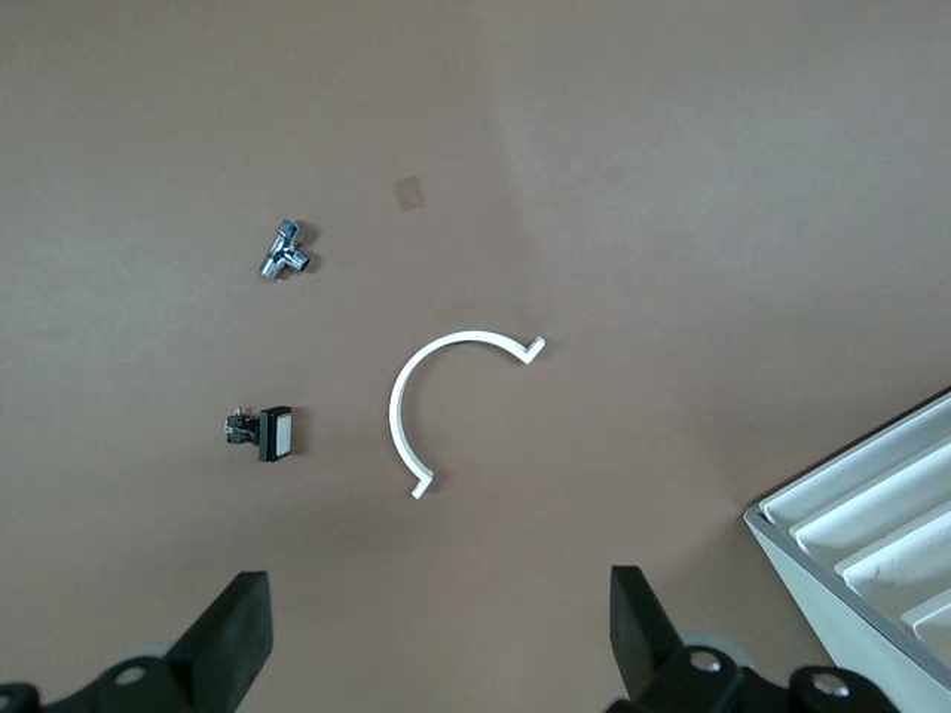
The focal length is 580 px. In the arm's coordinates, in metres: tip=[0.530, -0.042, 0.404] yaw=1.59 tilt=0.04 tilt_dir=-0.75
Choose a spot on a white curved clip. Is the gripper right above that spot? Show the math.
White curved clip: at (523, 352)
Going straight down, the gripper lands at: (481, 377)
Gap right in the picture ≈ 0.040 m
Gap up in the picture ≈ 0.025 m
Picture right, in the arm's axes = (cos(yaw), sin(yaw)) = (cos(1.59), sin(1.59)) = (-0.019, 1.000)
Picture up, in the arm's axes = (-sin(yaw), cos(yaw)) = (-1.000, -0.019)
Move = gap right * picture right + gap up * picture up = 0.040 * (-0.019, 1.000) + 0.025 * (-1.000, -0.019) = (-0.026, 0.040) m
New position = tip + move = (0.530, -0.042) + (-0.026, 0.040) = (0.504, -0.002) m
Distance to move = sqrt((-0.026)^2 + 0.040^2) = 0.048 m
Lined up (within 0.02 m)? 0.048 >= 0.02, so no
